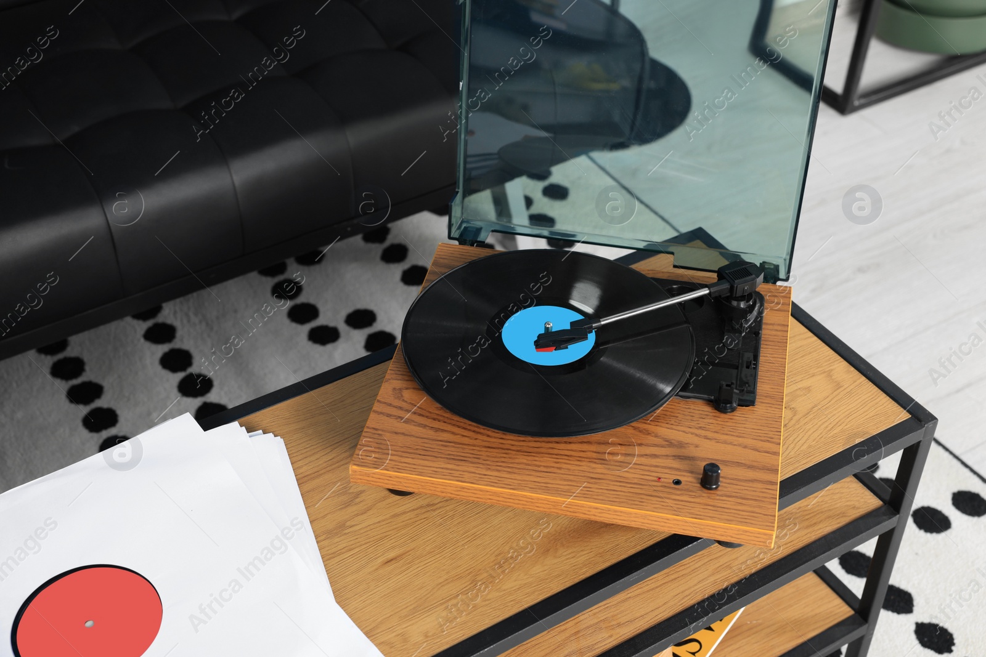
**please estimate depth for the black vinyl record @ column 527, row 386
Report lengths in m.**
Somewhere near 1.42 m.

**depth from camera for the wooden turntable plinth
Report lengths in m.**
Maybe 1.40 m.

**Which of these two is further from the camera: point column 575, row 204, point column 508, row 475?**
It's point column 575, row 204.

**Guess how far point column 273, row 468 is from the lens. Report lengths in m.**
Point column 273, row 468 sits about 1.55 m away.

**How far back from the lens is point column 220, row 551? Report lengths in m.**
It's 1.45 m away.

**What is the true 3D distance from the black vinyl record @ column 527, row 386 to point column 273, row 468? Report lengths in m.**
Roughly 0.31 m.

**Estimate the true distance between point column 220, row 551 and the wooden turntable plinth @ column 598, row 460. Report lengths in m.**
0.39 m

